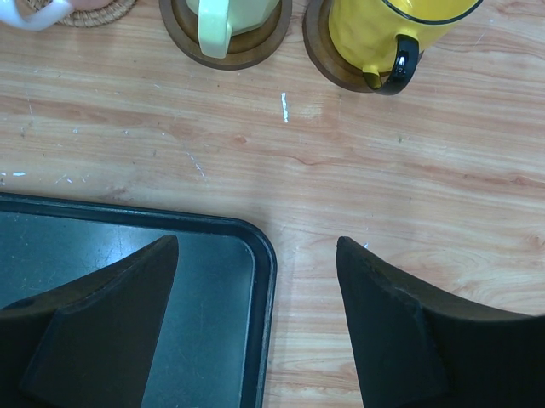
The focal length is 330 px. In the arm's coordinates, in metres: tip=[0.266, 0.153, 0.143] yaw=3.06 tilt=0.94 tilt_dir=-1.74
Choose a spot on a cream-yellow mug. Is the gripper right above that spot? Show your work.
Cream-yellow mug: at (381, 36)
Where the gripper would land: (245, 236)
Offset right in the image ~ 0.089 m
Offset up in the image ~ 0.137 m
Image right, in the arm's axes = (cos(yaw), sin(yaw)) = (cos(3.06), sin(3.06)) = (-0.997, 0.082)
Image up, in the arm's axes = (-sin(yaw), cos(yaw)) = (-0.082, -0.997)
Move = offset right * image right + offset up * image up = 0.089 * (-0.997, 0.082) + 0.137 * (-0.082, -0.997) = (-0.100, -0.129) m
Target = tip + move = (0.266, 0.153) + (-0.100, -0.129) = (0.166, 0.024) m
Length of the move = sqrt((-0.100)**2 + (-0.129)**2) = 0.163 m
Lined up (within 0.02 m)? 0.163 >= 0.02, so no
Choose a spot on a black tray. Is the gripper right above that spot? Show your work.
Black tray: at (209, 365)
Where the gripper would land: (245, 236)
Offset right in the image ~ -0.028 m
Offset up in the image ~ -0.106 m
Image right, in the arm's axes = (cos(yaw), sin(yaw)) = (cos(3.06), sin(3.06)) = (-0.997, 0.082)
Image up, in the arm's axes = (-sin(yaw), cos(yaw)) = (-0.082, -0.997)
Move = offset right * image right + offset up * image up = -0.028 * (-0.997, 0.082) + (-0.106) * (-0.082, -0.997) = (0.037, 0.103) m
Target = tip + move = (0.266, 0.153) + (0.037, 0.103) = (0.303, 0.256) m
Length of the move = sqrt(0.037**2 + 0.103**2) = 0.109 m
Lined up (within 0.02 m)? 0.109 >= 0.02, so no
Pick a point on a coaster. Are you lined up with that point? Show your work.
Coaster: at (250, 47)
Where the gripper would land: (245, 236)
Offset right in the image ~ 0.003 m
Offset up in the image ~ 0.155 m
Image right, in the arm's axes = (cos(yaw), sin(yaw)) = (cos(3.06), sin(3.06)) = (-0.997, 0.082)
Image up, in the arm's axes = (-sin(yaw), cos(yaw)) = (-0.082, -0.997)
Move = offset right * image right + offset up * image up = 0.003 * (-0.997, 0.082) + 0.155 * (-0.082, -0.997) = (-0.016, -0.154) m
Target = tip + move = (0.266, 0.153) + (-0.016, -0.154) = (0.250, -0.001) m
Length of the move = sqrt((-0.016)**2 + (-0.154)**2) = 0.155 m
Lined up (within 0.02 m)? 0.155 >= 0.02, so no
